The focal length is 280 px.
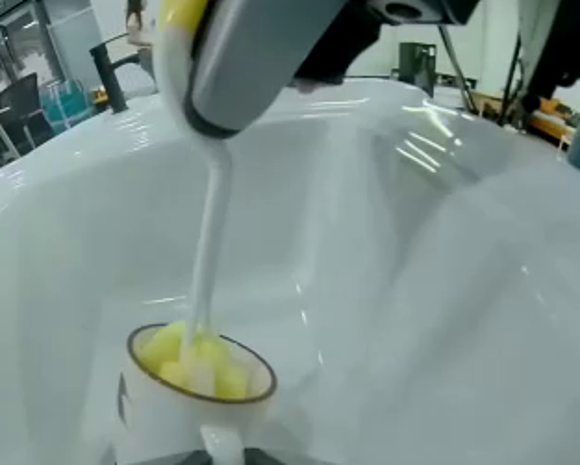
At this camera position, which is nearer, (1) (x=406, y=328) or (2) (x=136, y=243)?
(1) (x=406, y=328)

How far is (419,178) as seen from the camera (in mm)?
163

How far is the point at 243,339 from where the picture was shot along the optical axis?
22.1cm

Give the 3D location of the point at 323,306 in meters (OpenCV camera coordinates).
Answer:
(0.029, 0.060, 0.231)

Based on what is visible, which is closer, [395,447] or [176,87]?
[176,87]

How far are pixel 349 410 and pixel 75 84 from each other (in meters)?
4.20

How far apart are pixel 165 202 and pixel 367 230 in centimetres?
16.4

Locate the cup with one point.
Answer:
(197, 389)

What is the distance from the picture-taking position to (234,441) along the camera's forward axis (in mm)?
83

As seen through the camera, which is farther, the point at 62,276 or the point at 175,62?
the point at 62,276

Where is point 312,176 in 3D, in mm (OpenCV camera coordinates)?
(19, -46, 242)

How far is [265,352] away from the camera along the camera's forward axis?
0.21m

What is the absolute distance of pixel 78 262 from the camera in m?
0.23

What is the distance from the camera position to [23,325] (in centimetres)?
14.8

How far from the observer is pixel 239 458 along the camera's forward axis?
7.9 cm

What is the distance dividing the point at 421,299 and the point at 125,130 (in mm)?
267

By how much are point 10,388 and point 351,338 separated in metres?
0.26

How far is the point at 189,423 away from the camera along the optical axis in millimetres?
87
